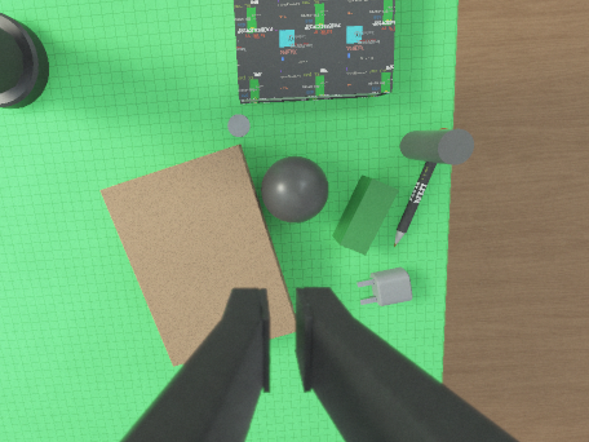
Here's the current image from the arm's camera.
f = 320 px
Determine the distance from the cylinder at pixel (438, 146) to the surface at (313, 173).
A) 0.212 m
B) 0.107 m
B)
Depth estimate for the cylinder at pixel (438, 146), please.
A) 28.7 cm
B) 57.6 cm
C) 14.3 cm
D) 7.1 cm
A)
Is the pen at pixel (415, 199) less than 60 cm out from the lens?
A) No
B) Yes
B)
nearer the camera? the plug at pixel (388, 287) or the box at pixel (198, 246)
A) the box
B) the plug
A)
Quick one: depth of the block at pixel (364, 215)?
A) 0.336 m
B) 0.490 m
A)
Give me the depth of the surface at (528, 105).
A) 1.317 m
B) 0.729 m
A)
